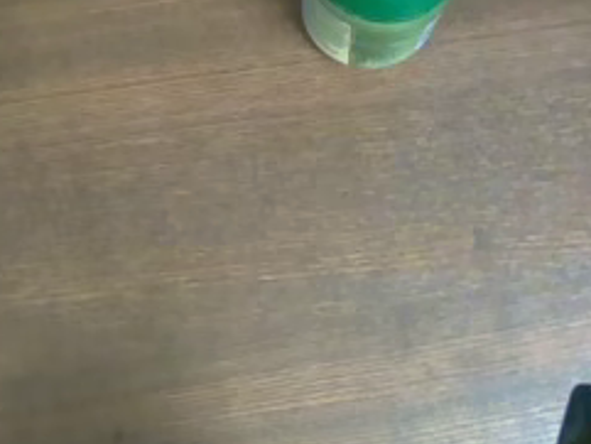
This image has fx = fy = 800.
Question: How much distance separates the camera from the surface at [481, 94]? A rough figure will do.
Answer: 41 centimetres.

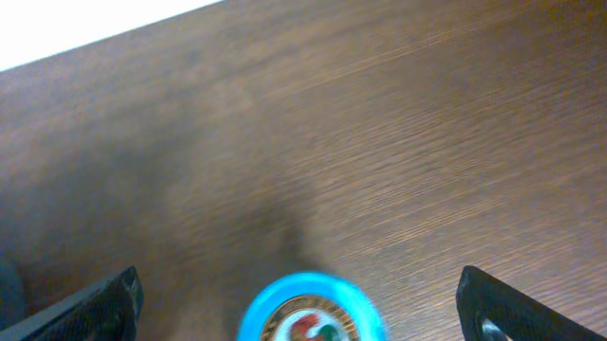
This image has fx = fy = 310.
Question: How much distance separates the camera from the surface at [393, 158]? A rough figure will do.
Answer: 22 centimetres.

